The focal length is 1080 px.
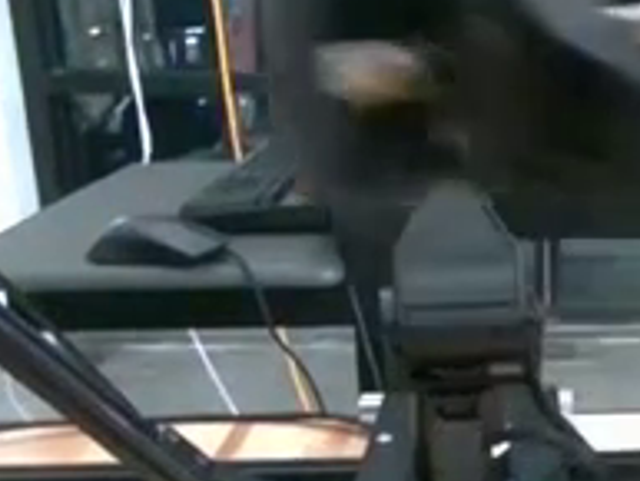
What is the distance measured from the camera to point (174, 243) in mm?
985

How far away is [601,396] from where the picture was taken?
285.8 centimetres

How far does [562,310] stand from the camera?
3500mm

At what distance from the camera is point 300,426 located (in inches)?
29.98

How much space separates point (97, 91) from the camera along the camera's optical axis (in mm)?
3735

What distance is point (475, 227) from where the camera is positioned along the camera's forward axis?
1.906 ft

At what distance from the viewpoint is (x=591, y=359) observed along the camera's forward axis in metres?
3.158

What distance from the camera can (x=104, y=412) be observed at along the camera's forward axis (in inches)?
24.38

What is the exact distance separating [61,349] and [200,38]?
3087mm

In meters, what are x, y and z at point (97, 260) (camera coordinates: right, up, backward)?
(-0.178, -0.020, -1.001)

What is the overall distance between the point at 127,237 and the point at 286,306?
0.486 ft

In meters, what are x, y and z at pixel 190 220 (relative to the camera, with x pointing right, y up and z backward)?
(-0.109, 0.016, -1.063)

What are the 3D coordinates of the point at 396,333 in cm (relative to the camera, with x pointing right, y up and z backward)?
(4.1, -4.9, -57.8)

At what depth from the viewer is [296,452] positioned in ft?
2.343
